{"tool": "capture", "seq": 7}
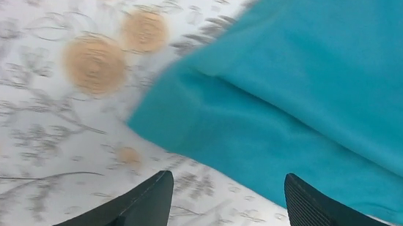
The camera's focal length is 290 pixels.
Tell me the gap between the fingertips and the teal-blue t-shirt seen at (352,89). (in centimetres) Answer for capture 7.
I'd put it at 12.5 centimeters.
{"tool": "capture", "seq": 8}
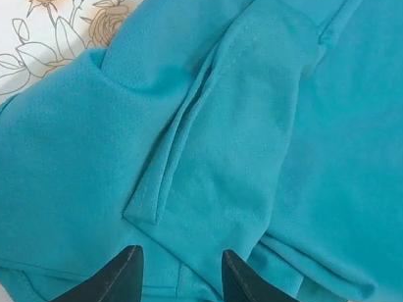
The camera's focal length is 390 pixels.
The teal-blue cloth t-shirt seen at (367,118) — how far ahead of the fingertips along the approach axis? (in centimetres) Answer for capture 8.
13.1 centimeters from the fingertips.
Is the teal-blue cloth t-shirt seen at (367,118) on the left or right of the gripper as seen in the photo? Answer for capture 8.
Right, judging by the image.
